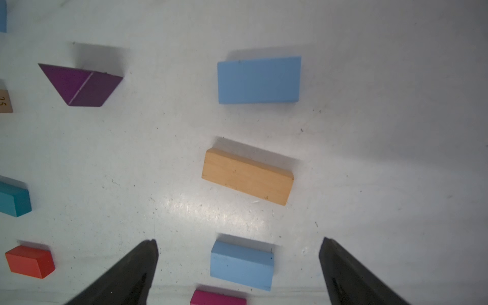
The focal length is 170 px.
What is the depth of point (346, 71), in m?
0.13
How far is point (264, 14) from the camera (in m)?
0.13
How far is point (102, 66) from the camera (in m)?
0.16
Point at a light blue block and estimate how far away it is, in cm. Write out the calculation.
Location: (256, 80)
Endpoints: (218, 81), (300, 79)
Span in the image = √((300 − 218)² + (81 − 79)²) = 82 px
True span ≈ 6.1 cm
Distance = focal length × true span / span in the image = 170 × 6.1 / 82 = 12.6 cm
